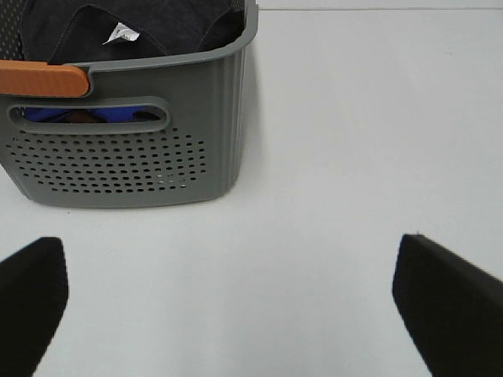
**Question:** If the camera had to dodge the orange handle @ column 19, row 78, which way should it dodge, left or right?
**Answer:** right

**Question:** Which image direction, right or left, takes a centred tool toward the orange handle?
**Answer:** left

